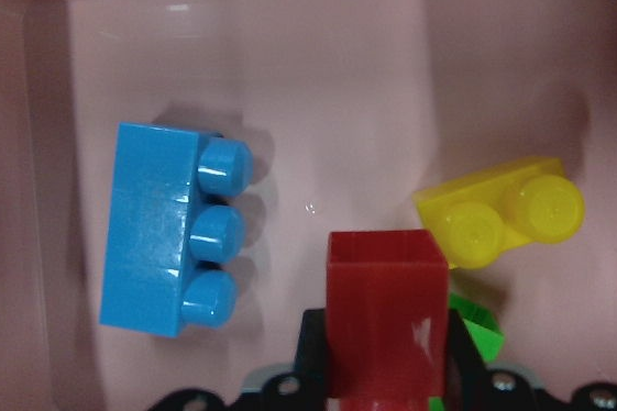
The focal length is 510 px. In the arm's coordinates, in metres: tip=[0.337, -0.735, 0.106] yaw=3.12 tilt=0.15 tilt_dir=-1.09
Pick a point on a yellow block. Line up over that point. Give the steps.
Yellow block: pixel (484, 213)
Going straight down, the gripper lands at: (380, 339)
Error right in the picture ≈ 0.041 m
Error up in the picture ≈ 0.035 m
Picture right, in the arm's axes = (cos(yaw), sin(yaw)) = (cos(3.12), sin(3.12)) = (-1.000, 0.022)
Picture up, in the arm's axes = (-sin(yaw), cos(yaw)) = (-0.022, -1.000)
Move = error right × picture right + error up × picture up = 0.041 × (-1.000, 0.022) + 0.035 × (-0.022, -1.000) = (-0.042, -0.034) m
Goal = tip + move = (0.337, -0.735) + (-0.042, -0.034) = (0.295, -0.769) m
Length of the move = √((-0.042)² + (-0.034)²) = 0.054 m
Lined up already (within 0.02 m)? 0.054 ≥ 0.02, so no
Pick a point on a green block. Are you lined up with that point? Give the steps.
Green block: pixel (484, 329)
Going straight down, the gripper lands at: (380, 339)
Error right in the picture ≈ 0.045 m
Error up in the picture ≈ -0.019 m
Picture right, in the arm's axes = (cos(yaw), sin(yaw)) = (cos(3.12), sin(3.12)) = (-1.000, 0.022)
Picture up, in the arm's axes = (-sin(yaw), cos(yaw)) = (-0.022, -1.000)
Move = error right × picture right + error up × picture up = 0.045 × (-1.000, 0.022) + (-0.019) × (-0.022, -1.000) = (-0.045, 0.020) m
Goal = tip + move = (0.337, -0.735) + (-0.045, 0.020) = (0.292, -0.715) m
Length of the move = √((-0.045)² + 0.020²) = 0.049 m
Lined up (within 0.02 m)? 0.049 ≥ 0.02, so no
